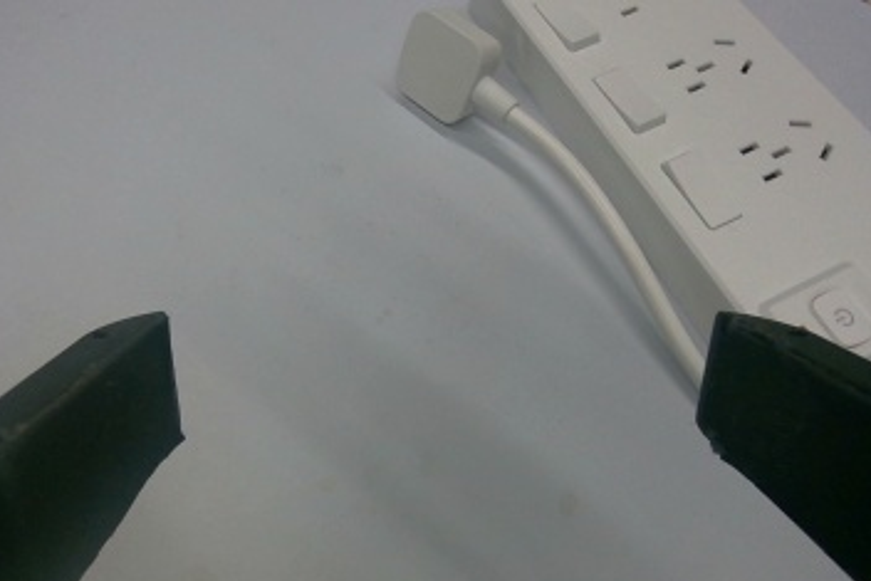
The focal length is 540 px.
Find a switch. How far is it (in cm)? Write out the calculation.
Position in the image: (634, 105)
Edge pixels: (603, 75), (655, 128)
Size in pixels = sqrt((655 - 603)^2 + (128 - 75)^2) = 74 px
Real size ≈ 2.9 cm
Depth = focal length * real size / size in pixels = 540 * 2.9 / 74 = 21.2 cm
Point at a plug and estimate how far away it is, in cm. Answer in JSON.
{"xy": [449, 55], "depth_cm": 20.7}
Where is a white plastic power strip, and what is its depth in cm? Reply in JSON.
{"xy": [755, 186], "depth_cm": 18.7}
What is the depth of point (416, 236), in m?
0.212
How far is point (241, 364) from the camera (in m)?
0.196
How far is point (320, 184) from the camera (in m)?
0.222
